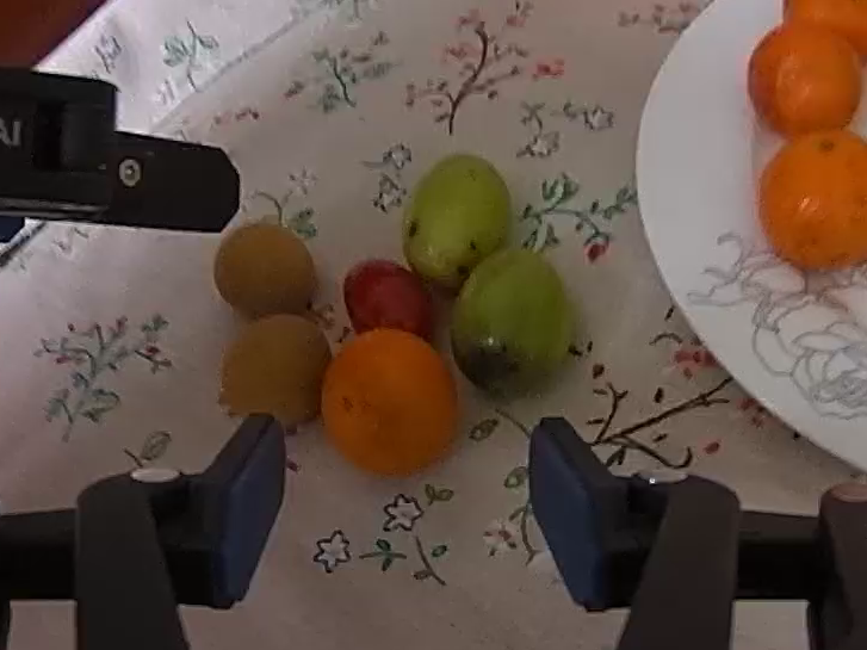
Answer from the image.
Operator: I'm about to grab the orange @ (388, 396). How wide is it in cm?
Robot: 3.0 cm
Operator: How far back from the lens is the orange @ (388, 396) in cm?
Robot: 19.2 cm
